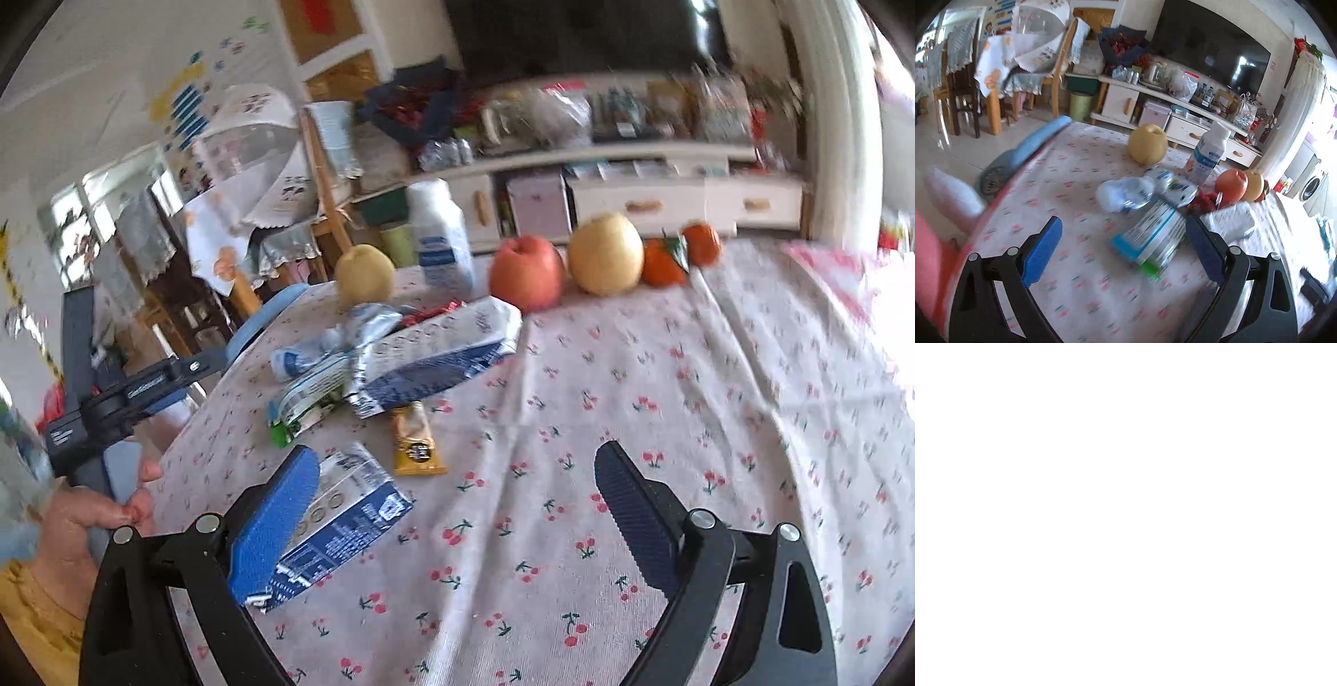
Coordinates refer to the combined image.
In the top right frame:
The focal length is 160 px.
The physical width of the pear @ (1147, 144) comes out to 8 cm.
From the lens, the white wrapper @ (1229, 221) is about 19 cm away.
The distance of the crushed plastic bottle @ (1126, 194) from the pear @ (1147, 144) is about 11 cm.
